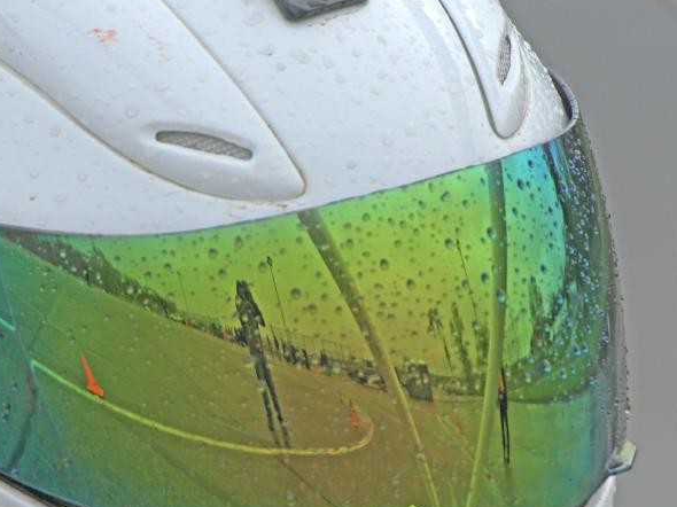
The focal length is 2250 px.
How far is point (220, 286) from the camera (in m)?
0.695
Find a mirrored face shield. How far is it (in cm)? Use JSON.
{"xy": [287, 359], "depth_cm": 69.4}
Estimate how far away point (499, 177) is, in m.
0.716
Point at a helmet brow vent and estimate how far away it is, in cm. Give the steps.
Position in the image: (204, 143)
Edges: (157, 133), (253, 154)
Size in the image = sqrt((253 - 157)**2 + (154 - 133)**2) = 98 px
True size ~ 3.1 cm
Depth = focal length * true size / size in the image = 2250 * 3.1 / 98 = 71.2 cm
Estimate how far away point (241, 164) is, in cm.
70.9
